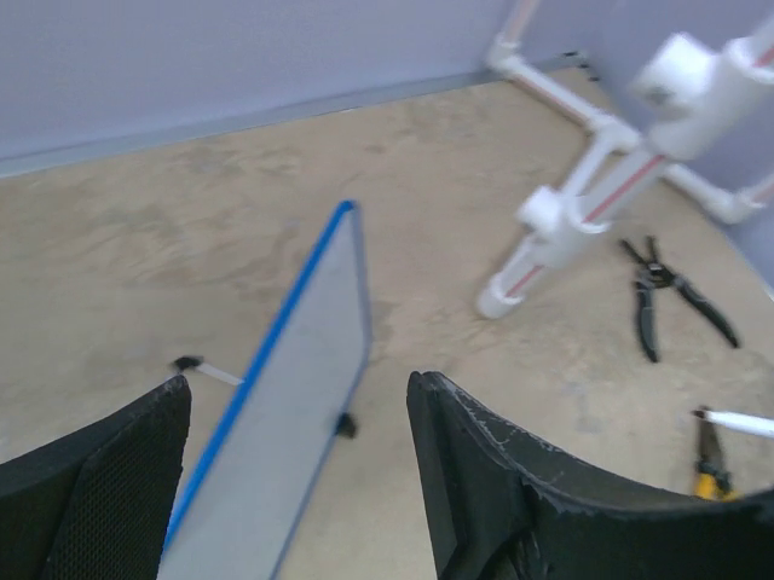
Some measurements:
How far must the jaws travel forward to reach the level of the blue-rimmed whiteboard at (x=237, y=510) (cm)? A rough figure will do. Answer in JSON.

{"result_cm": 2}

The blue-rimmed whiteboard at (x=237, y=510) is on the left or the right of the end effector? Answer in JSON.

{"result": "left"}

